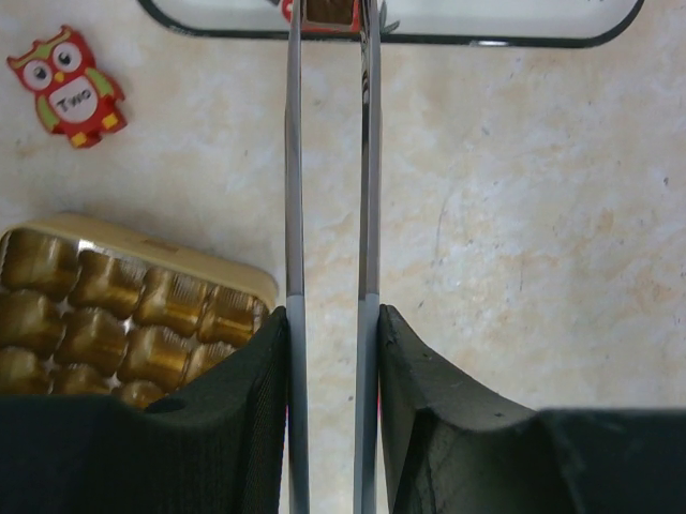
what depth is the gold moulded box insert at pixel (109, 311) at 31.6 centimeters
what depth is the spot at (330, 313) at 37.3 centimeters
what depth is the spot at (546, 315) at 39.0 centimeters
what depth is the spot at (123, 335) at 32.1 centimeters
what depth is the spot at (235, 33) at 30.6 centimeters
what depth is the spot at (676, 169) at 37.2 centimeters
